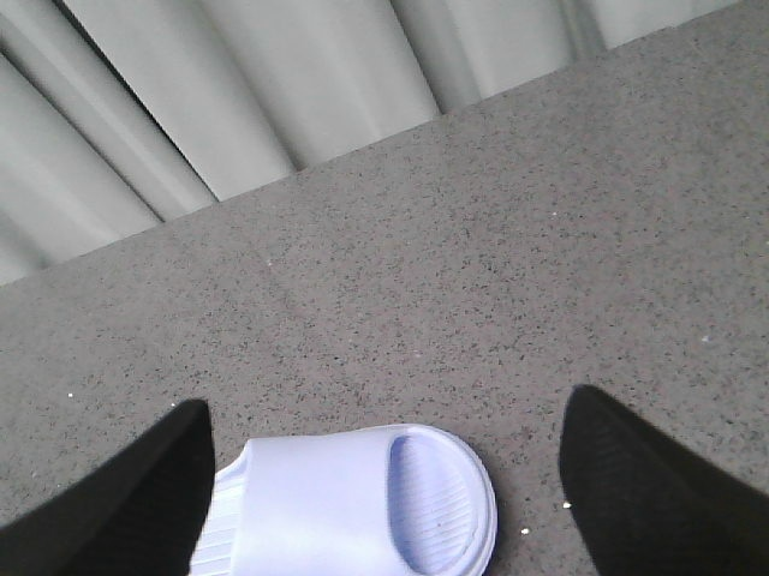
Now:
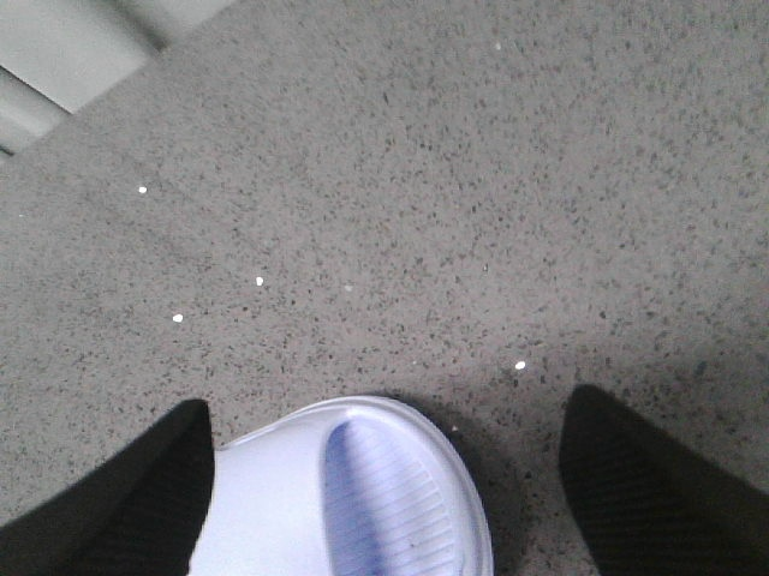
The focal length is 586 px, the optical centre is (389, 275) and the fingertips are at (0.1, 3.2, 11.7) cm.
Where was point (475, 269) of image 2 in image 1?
[514, 357]
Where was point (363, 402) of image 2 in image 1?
[421, 426]
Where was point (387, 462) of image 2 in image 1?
[431, 469]
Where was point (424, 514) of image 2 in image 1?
[451, 504]
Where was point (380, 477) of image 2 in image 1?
[423, 479]
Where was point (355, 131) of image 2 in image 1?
[441, 251]
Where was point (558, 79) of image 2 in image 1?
[593, 243]
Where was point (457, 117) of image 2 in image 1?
[518, 254]
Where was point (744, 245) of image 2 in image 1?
[700, 370]
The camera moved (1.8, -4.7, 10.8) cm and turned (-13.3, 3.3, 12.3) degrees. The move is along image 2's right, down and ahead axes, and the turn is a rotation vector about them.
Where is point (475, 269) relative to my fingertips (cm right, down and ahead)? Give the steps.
Match in image 1: (514, 357)
Lens distortion: small
Corrected for the turn = (514, 357) rotated by (13.3, -3.3, -12.3) degrees = (479, 197)
Shift in y = 197 - 269 = -72 px
Pixels from centre = 197 - 275 = -78 px
Depth = (focal length * move down - pixels from centre * move ahead) / shift = (586 * (-4.7) - (-78) * 10.8) / (-72) = (-2754.2 - (-842.4)) / (-72) = -1911.8 / (-72) = 26.6 cm
Right of the camera = (x - centre x) * depth / focal length = (475 - 389) * 26.6 / 586 = 3.9 cm
Down from the camera = (y - centre y) * depth / focal length = (269 - 275) * 26.6 / 586 = -0.3 cm
From the fingertips = (right, down, depth) - fingertips = (3.9, -0.3, 26.6) - (0.1, 3.2, 11.7) = (3.8, -3.5, 14.9) cm
Is that point where the fingertips would close? no
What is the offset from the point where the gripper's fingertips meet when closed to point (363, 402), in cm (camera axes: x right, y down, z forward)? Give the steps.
Match in image 1: (421, 426)
Lens distortion: small
Corrected for the turn = (421, 426) rotated by (13.3, -3.3, -12.3) degrees = (403, 281)
Shift in y = 281 - 402 = -121 px
Pixels from centre = 281 - 275 = 6 px
Depth = (focal length * move down - pixels from centre * move ahead) / shift = (586 * (-4.7) - 6 * 10.8) / (-121) = (-2754.2 - 64.8) / (-121) = -2819 / (-121) = 23.3 cm
Right of the camera = (x - centre x) * depth / focal length = (363 - 389) * 23.3 / 586 = -1.0 cm
Down from the camera = (y - centre y) * depth / focal length = (402 - 275) * 23.3 / 586 = 5.0 cm
From the fingertips = (right, down, depth) - fingertips = (-1.0, 5.0, 23.3) - (0.1, 3.2, 11.7) = (-1.1, 1.8, 11.6) cm
Is that point where the fingertips would close? no
